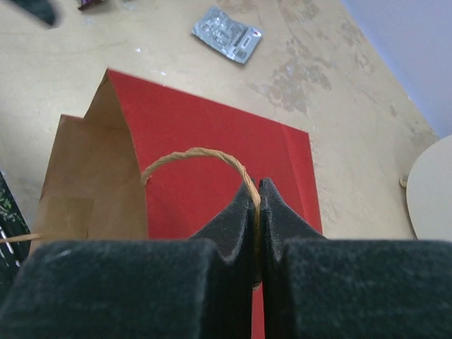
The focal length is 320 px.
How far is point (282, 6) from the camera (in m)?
0.642
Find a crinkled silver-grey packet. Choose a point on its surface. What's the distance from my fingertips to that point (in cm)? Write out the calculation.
Where the fingertips would meet: at (257, 183), depth ≈ 15.0 cm
Crinkled silver-grey packet: at (235, 39), depth ≈ 56.0 cm
Forward = object depth - fingertip depth = 56.0 - 15.0 = 41.0 cm
Right of the fingertips ≈ -4.2 cm
Down from the fingertips ≈ -21.3 cm
Distance = √(forward² + right² + down²) = √(41.0² + (-4.2)² + (-21.3)²) = 46.4 cm
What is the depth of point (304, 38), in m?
0.631
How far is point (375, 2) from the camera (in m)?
0.676
